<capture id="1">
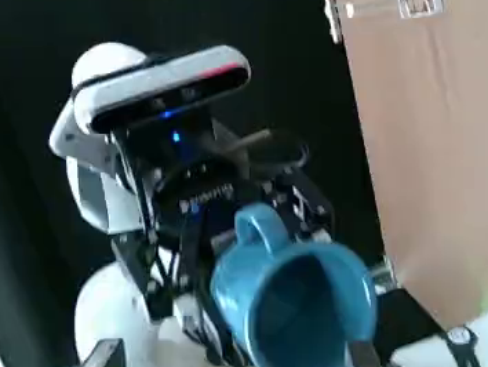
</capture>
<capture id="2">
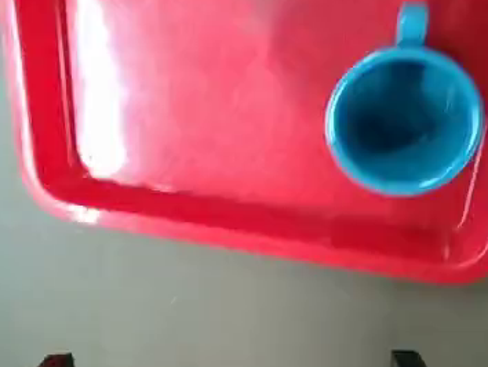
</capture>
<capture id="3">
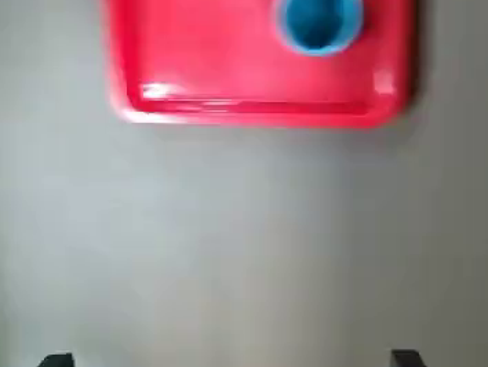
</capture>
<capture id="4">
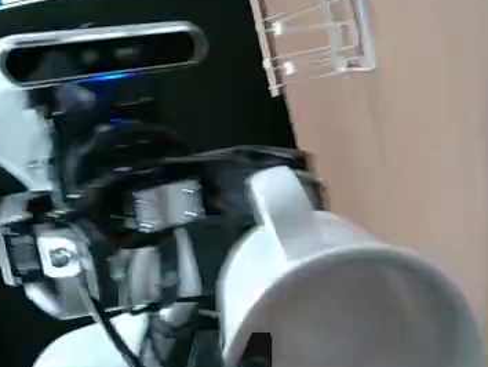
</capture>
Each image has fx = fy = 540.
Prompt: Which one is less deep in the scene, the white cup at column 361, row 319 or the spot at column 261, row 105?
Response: the white cup at column 361, row 319

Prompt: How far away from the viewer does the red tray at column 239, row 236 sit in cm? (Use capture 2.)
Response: 36.5cm

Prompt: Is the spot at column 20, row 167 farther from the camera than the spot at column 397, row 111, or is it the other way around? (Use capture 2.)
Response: the spot at column 20, row 167

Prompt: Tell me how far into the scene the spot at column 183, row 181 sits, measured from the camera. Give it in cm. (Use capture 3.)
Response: 66.7cm

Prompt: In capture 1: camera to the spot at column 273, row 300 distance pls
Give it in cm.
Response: 24.1cm

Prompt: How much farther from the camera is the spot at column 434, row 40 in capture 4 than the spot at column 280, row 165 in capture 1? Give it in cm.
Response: 44.1cm

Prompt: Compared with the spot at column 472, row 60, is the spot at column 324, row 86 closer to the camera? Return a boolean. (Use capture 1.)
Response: false

